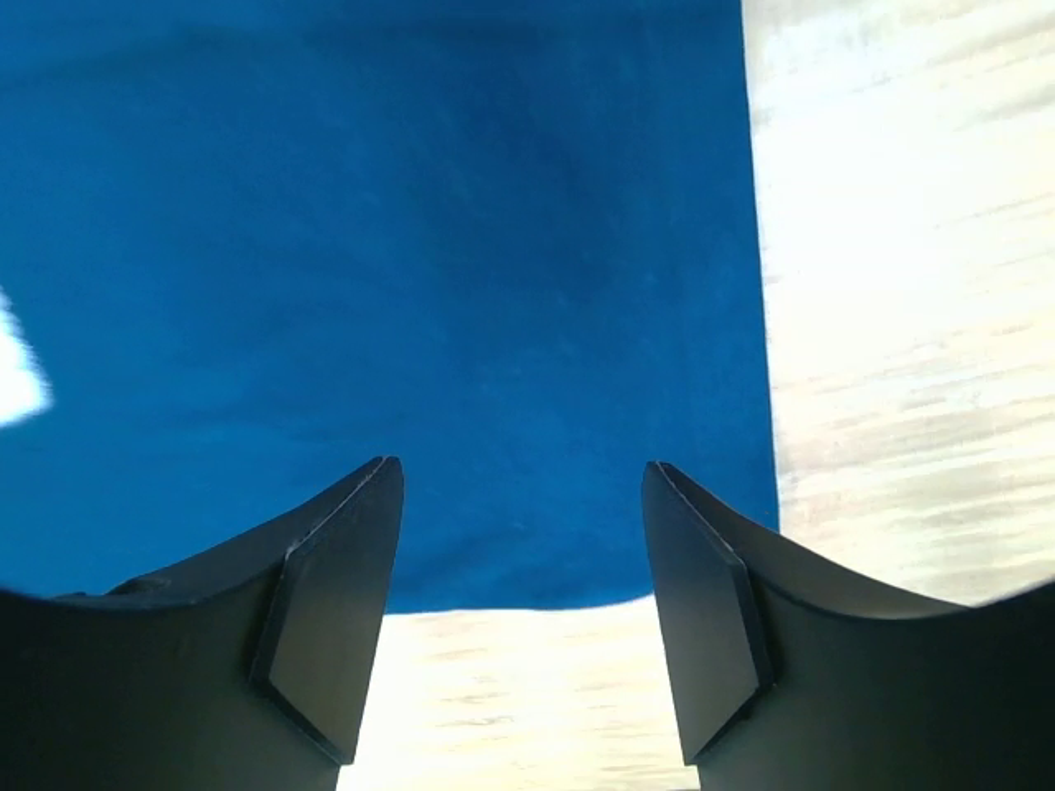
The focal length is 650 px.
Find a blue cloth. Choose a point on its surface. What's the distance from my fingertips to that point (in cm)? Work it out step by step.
Where the fingertips would meet: at (517, 472), depth: about 14.9 cm
Blue cloth: at (317, 238), depth: about 20.5 cm
Forward = object depth - fingertip depth = 20.5 - 14.9 = 5.6 cm
Right of the fingertips: about -6.5 cm
Down from the fingertips: about -6.8 cm
Distance = sqrt(forward^2 + right^2 + down^2) = sqrt(5.6^2 + (-6.5)^2 + (-6.8)^2) = 10.9 cm
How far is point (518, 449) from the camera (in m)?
0.232
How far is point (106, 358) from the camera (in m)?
0.238
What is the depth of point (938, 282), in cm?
18.5
